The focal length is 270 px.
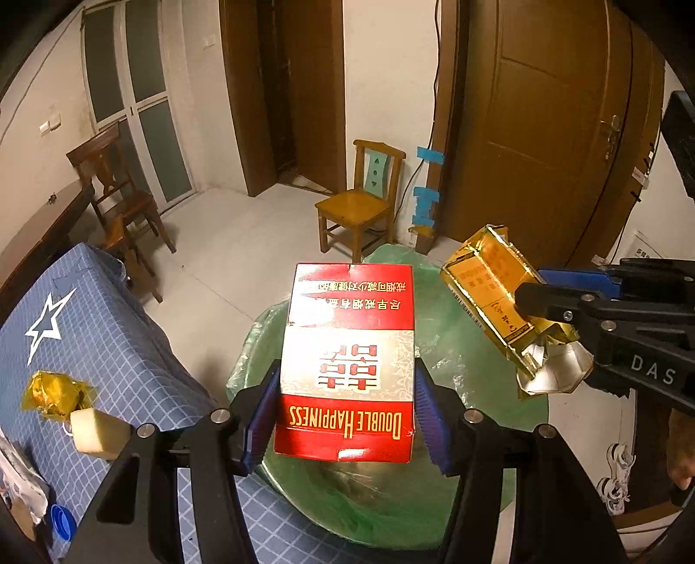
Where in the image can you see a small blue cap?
(61, 523)

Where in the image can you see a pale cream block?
(98, 434)

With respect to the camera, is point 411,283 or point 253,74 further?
point 253,74

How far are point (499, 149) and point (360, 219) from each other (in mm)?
734

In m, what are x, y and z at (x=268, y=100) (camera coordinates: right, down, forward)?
(-0.576, -1.430, 1.504)

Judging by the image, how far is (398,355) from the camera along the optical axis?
0.10 m

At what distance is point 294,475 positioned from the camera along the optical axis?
6.12 inches

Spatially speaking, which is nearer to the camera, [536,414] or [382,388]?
[382,388]

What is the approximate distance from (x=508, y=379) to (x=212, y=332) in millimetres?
1113

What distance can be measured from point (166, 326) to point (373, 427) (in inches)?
51.23

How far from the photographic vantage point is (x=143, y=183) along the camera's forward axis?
1.53 m

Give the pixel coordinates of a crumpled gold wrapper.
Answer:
(54, 393)

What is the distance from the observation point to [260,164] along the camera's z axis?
68.60 inches

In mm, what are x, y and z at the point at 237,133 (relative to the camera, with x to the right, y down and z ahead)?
(-744, -1104, 1457)

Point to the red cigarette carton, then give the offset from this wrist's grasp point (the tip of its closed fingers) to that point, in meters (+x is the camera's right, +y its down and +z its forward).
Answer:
(348, 360), offset (0.001, -0.009, -0.028)

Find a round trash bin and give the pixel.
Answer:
[456, 347]

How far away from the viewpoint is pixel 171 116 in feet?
4.59

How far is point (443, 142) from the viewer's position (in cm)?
88.2

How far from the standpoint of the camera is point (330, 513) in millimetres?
131

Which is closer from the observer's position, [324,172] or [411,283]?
[411,283]

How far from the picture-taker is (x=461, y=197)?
1207 millimetres

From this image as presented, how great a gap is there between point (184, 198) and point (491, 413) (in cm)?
250.4
